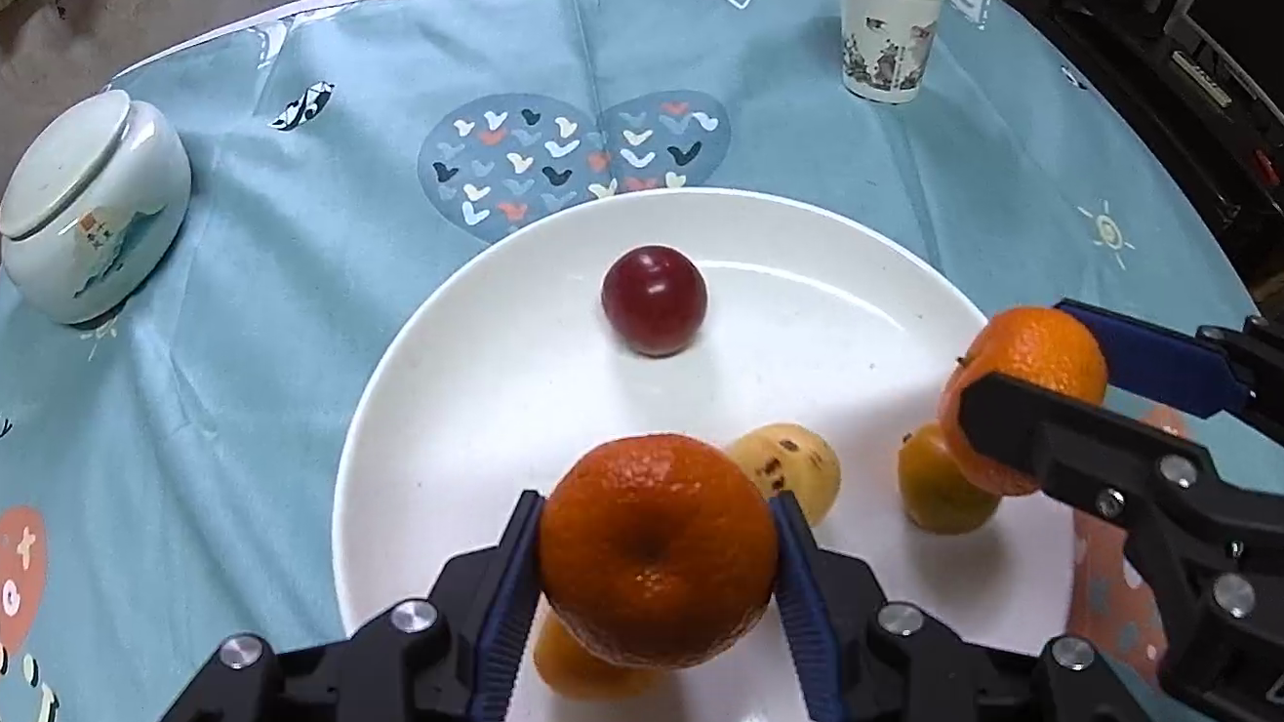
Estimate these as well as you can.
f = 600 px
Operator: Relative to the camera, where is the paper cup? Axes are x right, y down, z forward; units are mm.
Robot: 138, -188, 295
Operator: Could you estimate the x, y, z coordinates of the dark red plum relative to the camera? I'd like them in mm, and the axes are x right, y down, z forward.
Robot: 0, -18, 209
